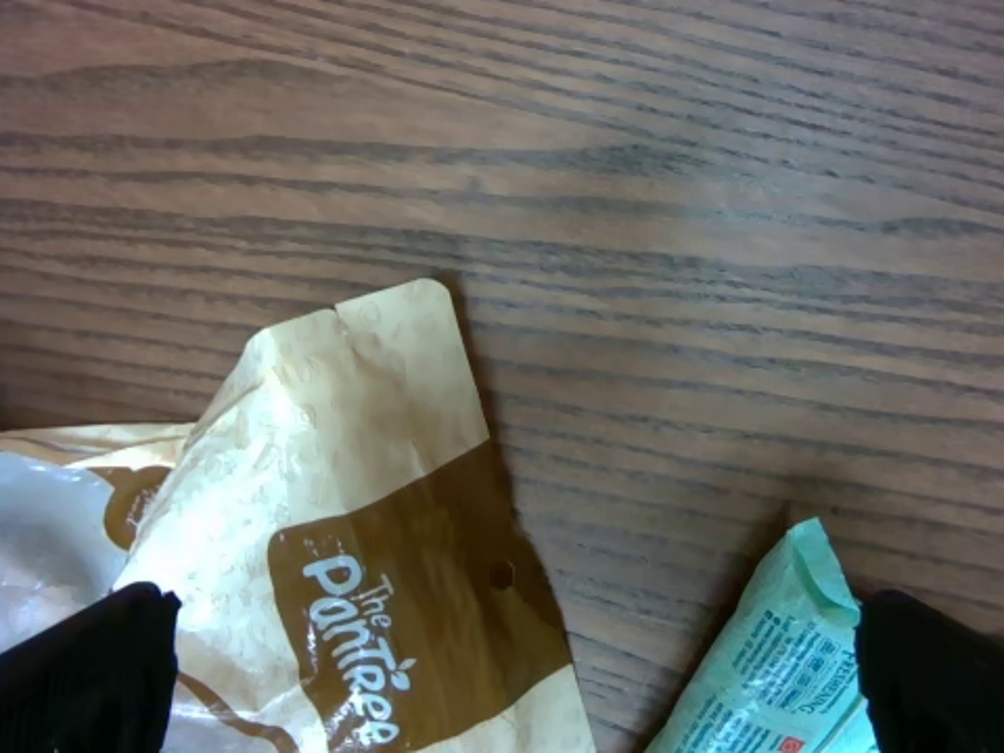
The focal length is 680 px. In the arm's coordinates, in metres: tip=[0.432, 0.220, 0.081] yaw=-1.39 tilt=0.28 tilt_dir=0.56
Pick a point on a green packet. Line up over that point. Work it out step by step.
Green packet: at (770, 699)
Going straight down, the gripper lands at: (569, 452)
Offset right in the picture ≈ 0.049 m
Offset up in the picture ≈ -0.051 m
Picture right, in the arm's axes = (cos(yaw), sin(yaw)) = (cos(-1.39), sin(-1.39)) = (0.180, -0.984)
Picture up, in the arm's axes = (-sin(yaw), cos(yaw)) = (0.984, 0.180)
Move = offset right × picture right + offset up × picture up = 0.049 × (0.180, -0.984) + (-0.051) × (0.984, 0.180) = (-0.041, -0.057) m
Target = tip + move = (0.432, 0.220) + (-0.041, -0.057) = (0.391, 0.163) m
Length of the move = √((-0.041)² + (-0.057)²) = 0.070 m
Lined up to begin with (within 0.02 m)? 0.070 ≥ 0.02, so no
